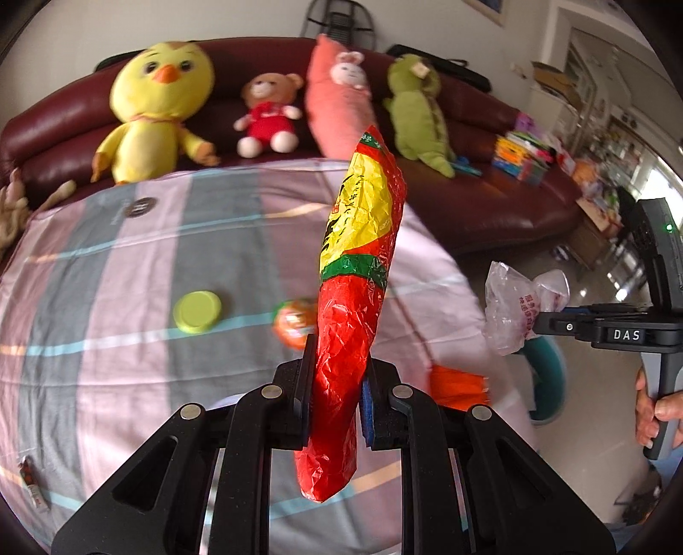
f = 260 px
closest to cam between the orange jelly cup seen at (294, 323) and the orange wrapper seen at (456, 385)?
=> Between the orange jelly cup seen at (294, 323) and the orange wrapper seen at (456, 385), the lens is nearest to the orange wrapper.
In this picture, how far from the camera is pixel (474, 385) (centimeters)?
=> Seen from the camera, pixel (474, 385) lies at a depth of 22.8 centimeters.
Distance from camera to the crinkled red-and-yellow foil snack wrapper seen at (357, 299): does it exceed 4 centimeters? (Y/N)
=> Y
I need to know which is nearer the camera, the lime-green lid seen at (198, 312) or pixel (554, 235).
=> Of the lime-green lid seen at (198, 312) and pixel (554, 235), nearest the camera position is the lime-green lid seen at (198, 312).
closer to camera: pixel (388, 437) or pixel (478, 99)?
=> Of pixel (478, 99) and pixel (388, 437), the one nearer the lens is pixel (388, 437).
